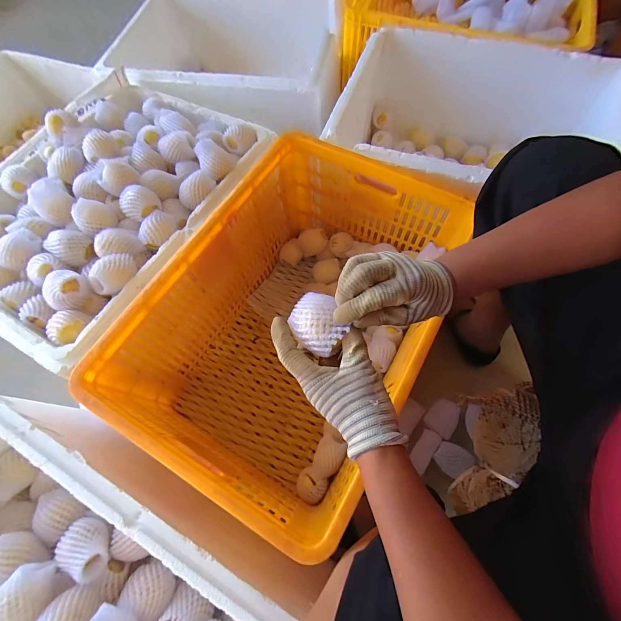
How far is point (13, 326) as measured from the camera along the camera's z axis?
480mm

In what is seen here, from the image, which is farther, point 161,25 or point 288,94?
point 161,25

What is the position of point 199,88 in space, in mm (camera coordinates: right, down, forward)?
(-263, -528, 752)

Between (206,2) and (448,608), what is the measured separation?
140.3cm

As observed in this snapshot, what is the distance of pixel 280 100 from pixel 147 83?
322mm

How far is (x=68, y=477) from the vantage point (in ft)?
1.307

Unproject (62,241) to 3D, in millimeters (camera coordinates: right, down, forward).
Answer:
(-414, -114, 528)

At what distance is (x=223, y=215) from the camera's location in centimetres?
55.3

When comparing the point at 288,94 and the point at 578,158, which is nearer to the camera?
the point at 578,158

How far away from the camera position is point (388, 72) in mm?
794

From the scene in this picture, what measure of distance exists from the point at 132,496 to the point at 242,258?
454 mm

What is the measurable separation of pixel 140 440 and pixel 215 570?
6.76 inches

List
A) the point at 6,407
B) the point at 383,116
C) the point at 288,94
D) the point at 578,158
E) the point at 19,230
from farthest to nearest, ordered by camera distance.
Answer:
the point at 383,116
the point at 288,94
the point at 19,230
the point at 6,407
the point at 578,158

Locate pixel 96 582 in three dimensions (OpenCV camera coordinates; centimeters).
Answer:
(-27.6, 35.0, 40.7)

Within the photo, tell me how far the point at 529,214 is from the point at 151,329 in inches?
22.51

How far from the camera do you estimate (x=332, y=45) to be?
0.830 meters

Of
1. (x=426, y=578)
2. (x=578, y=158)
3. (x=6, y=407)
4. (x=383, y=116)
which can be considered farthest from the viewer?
(x=383, y=116)

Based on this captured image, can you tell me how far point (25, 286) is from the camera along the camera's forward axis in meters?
0.527

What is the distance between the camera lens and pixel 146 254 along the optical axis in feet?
1.891

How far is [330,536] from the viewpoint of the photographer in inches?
13.78

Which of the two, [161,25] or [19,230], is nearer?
[19,230]

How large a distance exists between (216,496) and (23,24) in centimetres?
220.2

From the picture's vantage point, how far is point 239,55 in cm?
106.7
